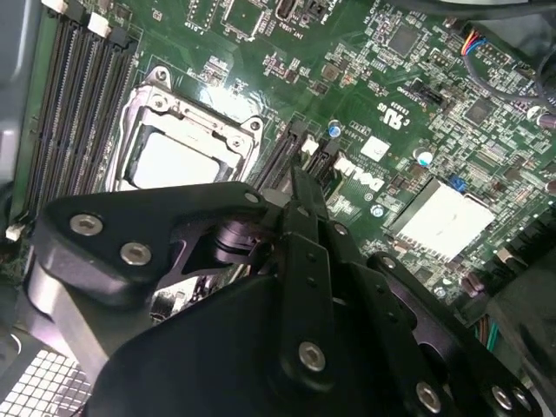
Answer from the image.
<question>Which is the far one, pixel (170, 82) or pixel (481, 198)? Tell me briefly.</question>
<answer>Pixel (481, 198), I'd say.</answer>
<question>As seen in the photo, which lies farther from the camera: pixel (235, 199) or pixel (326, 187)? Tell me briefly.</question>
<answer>Pixel (326, 187) is further away.</answer>
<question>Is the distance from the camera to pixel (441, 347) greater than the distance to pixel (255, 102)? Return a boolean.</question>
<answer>False</answer>
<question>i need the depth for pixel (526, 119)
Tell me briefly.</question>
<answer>It's about 18.6 centimetres away.</answer>
